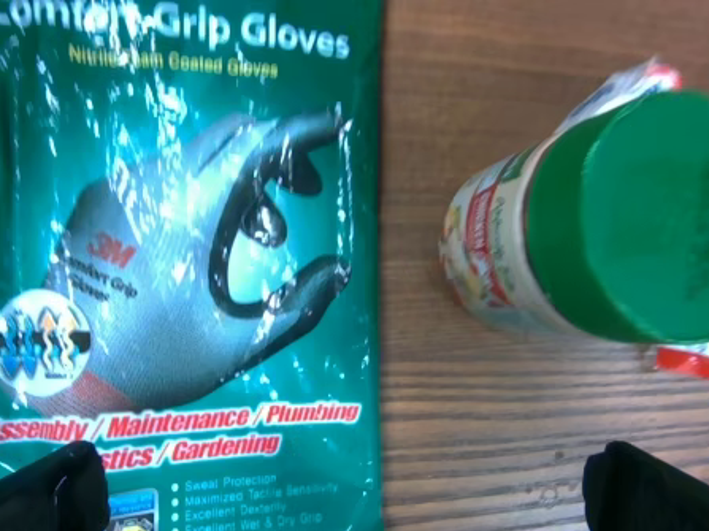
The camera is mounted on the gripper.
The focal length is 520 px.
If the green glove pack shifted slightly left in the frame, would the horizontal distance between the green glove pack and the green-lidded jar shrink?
No
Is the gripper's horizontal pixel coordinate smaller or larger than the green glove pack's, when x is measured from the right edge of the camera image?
Smaller
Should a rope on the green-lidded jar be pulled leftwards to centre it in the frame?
Yes
